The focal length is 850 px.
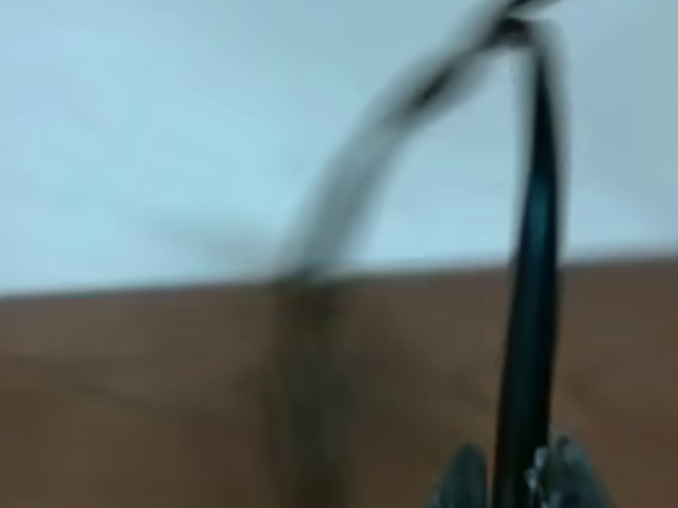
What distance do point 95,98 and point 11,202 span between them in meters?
0.218

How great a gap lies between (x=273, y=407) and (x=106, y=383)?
8.08 inches

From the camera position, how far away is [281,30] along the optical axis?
1.700 feet

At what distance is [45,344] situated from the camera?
0.933 m

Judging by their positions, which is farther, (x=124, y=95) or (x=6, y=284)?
(x=6, y=284)

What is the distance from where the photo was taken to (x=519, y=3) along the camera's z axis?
1.457ft

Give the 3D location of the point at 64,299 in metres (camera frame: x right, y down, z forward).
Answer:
(-0.280, 0.047, 0.960)

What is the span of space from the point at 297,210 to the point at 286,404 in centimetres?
15.9

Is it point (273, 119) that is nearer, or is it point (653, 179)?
point (653, 179)

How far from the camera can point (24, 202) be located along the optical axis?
80.3cm

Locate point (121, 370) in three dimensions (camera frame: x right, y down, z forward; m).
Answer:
(-0.196, 0.107, 0.847)

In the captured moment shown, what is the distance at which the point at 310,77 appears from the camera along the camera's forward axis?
54.7 centimetres

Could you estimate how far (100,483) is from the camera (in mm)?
780

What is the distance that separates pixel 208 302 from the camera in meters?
0.840

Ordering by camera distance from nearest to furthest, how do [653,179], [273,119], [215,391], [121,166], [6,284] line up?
1. [653,179]
2. [273,119]
3. [121,166]
4. [215,391]
5. [6,284]

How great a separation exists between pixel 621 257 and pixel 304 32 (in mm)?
289

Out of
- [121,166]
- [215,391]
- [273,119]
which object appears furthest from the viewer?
[215,391]

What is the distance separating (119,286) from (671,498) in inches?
23.36

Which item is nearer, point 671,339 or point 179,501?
point 671,339

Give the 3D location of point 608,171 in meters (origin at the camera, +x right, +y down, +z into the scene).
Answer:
(0.178, -0.054, 0.541)

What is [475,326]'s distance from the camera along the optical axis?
0.660m

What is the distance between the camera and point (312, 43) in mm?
519

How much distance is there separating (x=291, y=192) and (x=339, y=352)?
0.464ft
